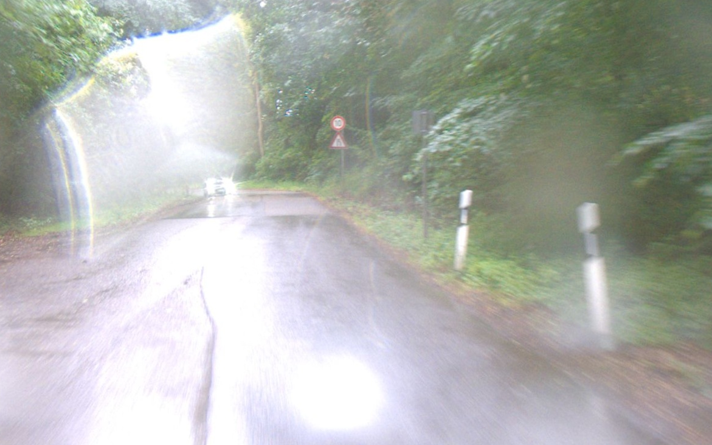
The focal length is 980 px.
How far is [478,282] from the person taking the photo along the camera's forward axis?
12.8 metres

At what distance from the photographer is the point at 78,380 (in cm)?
714

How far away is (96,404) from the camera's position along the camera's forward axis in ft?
21.7

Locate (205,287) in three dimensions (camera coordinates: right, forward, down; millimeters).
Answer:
(-1929, 12624, 796)

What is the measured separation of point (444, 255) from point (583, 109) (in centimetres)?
330

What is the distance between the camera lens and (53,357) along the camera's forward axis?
794 centimetres

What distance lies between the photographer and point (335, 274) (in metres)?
14.6

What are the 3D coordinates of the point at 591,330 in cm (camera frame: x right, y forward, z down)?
(219, 925, 95)

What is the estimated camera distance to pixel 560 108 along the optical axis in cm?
1822

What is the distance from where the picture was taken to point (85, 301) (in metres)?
11.5

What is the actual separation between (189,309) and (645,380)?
519cm

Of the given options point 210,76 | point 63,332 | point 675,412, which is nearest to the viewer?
point 675,412

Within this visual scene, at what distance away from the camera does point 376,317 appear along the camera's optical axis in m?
10.1

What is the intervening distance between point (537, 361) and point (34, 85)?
20.8 metres

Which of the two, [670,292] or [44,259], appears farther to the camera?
[44,259]

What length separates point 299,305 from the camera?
36.6 ft

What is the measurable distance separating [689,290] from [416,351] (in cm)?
409

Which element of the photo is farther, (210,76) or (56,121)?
(210,76)

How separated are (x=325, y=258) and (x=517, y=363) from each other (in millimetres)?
9067

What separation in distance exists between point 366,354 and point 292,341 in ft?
2.70

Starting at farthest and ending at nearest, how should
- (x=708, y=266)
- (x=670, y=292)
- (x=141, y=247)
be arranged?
(x=141, y=247), (x=708, y=266), (x=670, y=292)

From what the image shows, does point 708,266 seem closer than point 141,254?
Yes

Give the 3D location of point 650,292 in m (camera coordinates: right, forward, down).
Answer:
(3.50, 11.80, 0.78)
